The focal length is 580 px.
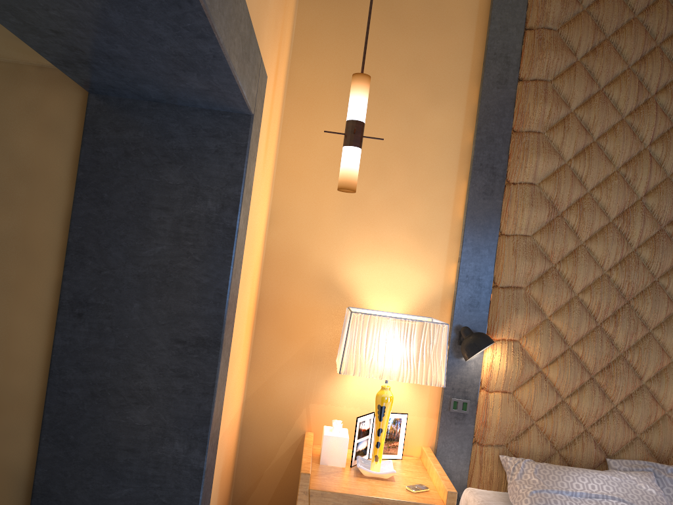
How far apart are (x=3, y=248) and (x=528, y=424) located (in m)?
2.70

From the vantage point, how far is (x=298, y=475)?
10.8 feet

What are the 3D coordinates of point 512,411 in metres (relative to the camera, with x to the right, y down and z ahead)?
(0.97, 0.81, 3.21)

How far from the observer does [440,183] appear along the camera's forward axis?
3326mm

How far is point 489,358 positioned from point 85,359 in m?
2.11

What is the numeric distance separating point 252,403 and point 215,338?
4.40 ft

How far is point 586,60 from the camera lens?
10.7 feet

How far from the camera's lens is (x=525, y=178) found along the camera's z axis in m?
3.25

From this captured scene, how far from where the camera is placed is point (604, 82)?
3278 mm

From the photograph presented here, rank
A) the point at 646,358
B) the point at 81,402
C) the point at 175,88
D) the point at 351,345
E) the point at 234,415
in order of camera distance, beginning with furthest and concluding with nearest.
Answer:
the point at 646,358, the point at 234,415, the point at 351,345, the point at 81,402, the point at 175,88

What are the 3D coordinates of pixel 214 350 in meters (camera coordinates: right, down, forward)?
(-0.43, 0.30, 2.05)

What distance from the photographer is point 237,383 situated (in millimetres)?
2900

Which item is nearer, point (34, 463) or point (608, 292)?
point (34, 463)

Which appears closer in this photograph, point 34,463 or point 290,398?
point 34,463

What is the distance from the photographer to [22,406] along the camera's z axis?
207 centimetres

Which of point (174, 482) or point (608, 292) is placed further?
point (608, 292)

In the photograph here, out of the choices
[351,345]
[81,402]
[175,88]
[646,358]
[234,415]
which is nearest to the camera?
[175,88]

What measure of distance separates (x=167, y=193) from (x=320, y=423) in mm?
1759

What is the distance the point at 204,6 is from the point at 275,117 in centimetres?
181

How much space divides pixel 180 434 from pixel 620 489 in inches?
87.0

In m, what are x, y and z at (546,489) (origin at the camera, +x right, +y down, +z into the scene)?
(1.03, 1.10, 2.86)

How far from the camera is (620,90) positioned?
3258 millimetres

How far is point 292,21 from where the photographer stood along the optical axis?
10.6ft
